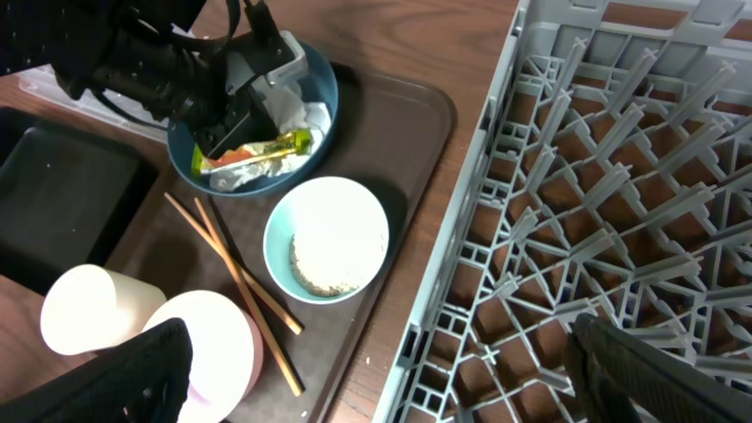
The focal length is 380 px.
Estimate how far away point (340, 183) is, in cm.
36.9
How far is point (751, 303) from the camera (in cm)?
28.0
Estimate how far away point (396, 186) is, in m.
0.406
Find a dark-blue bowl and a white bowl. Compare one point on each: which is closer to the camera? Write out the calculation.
Dark-blue bowl: pixel (320, 82), depth ≈ 43.4 cm
White bowl: pixel (330, 210), depth ≈ 39.2 cm
Compare the depths: 39.2 < 43.4
Answer: white bowl
